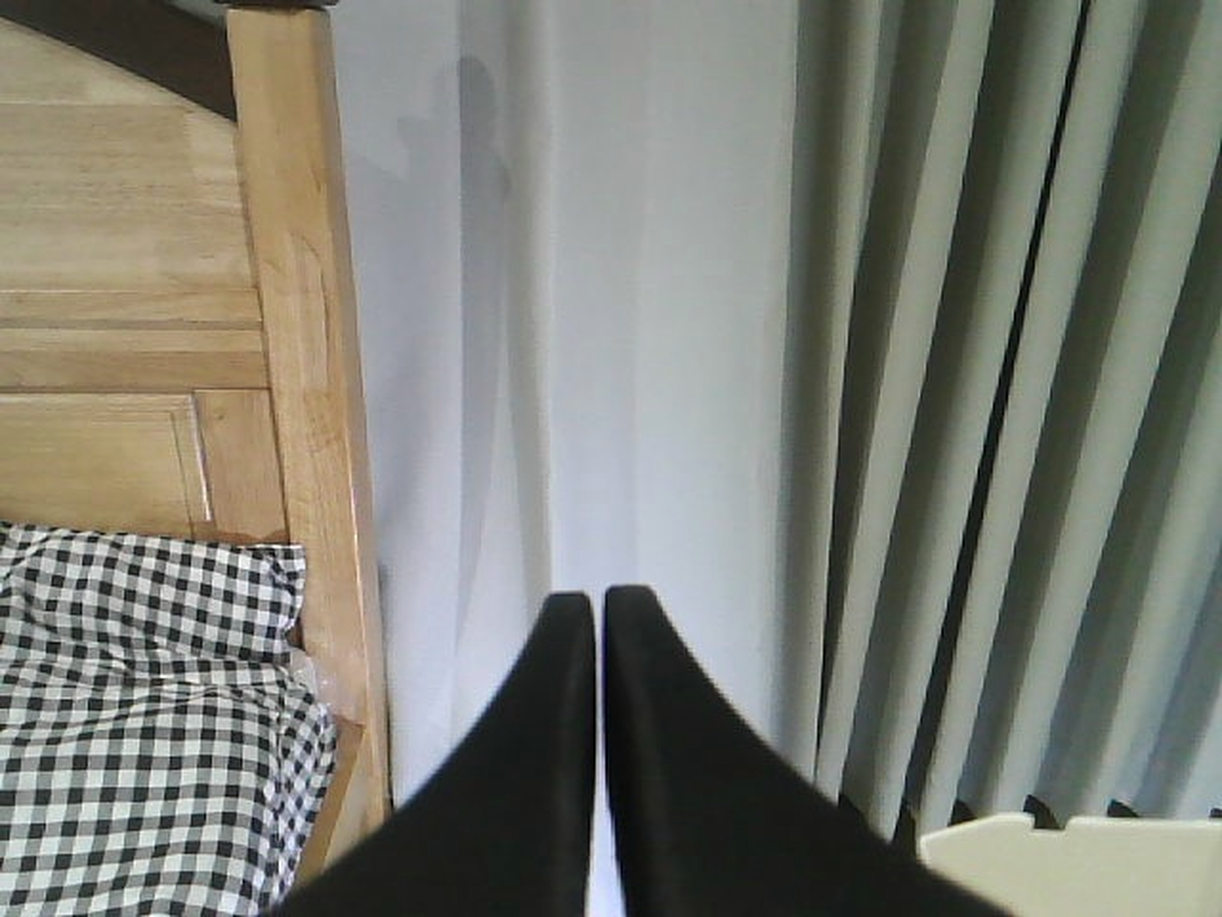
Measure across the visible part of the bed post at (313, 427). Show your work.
Actual span ~ 7.3 cm
Edge pixels: (278, 431), (364, 423)
Span in the image = sqrt((364 - 278)**2 + (431 - 423)**2) = 86 px
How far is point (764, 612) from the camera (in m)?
1.094
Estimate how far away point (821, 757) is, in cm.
117.8
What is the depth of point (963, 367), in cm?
101.5
